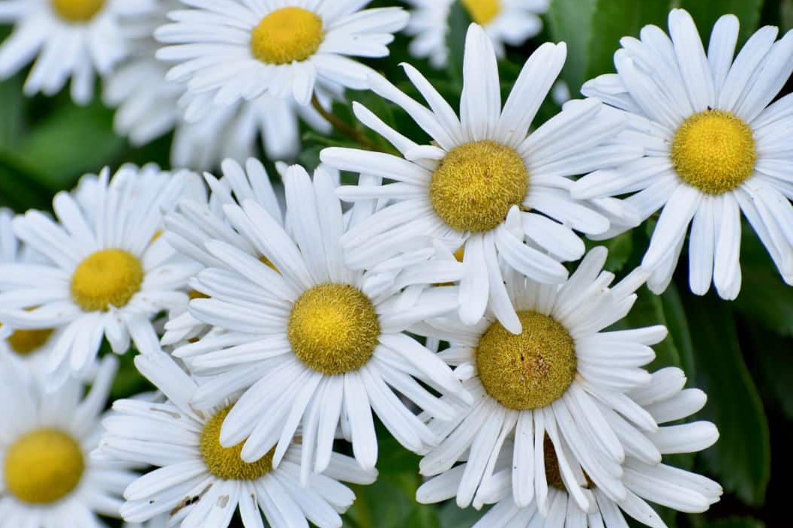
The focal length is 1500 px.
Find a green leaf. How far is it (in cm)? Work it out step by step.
Location: (730, 401)
Edges: (704, 297), (753, 504)
Size in the image = sqrt((753 - 704)^2 + (504 - 297)^2) = 213 px
Real size ≈ 5.2 cm
Depth = focal length * real size / size in the image = 1500 * 5.2 / 213 = 36.6 cm
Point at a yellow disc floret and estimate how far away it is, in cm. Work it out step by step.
Location: (478, 185)
Edges: (437, 211), (522, 159)
Size in the image = sqrt((522 - 437)^2 + (211 - 159)^2) = 100 px
Real size ≈ 2.0 cm
Depth = focal length * real size / size in the image = 1500 * 2.0 / 100 = 30.0 cm
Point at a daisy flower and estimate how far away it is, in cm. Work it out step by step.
Location: (486, 178)
Edges: (343, 238), (637, 148)
Size in the image = sqrt((637 - 343)^2 + (238 - 148)^2) = 307 px
Real size ≈ 6.0 cm
Depth = focal length * real size / size in the image = 1500 * 6.0 / 307 = 29.3 cm
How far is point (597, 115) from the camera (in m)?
0.29
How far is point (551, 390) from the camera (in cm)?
29.5
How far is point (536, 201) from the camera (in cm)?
29.4
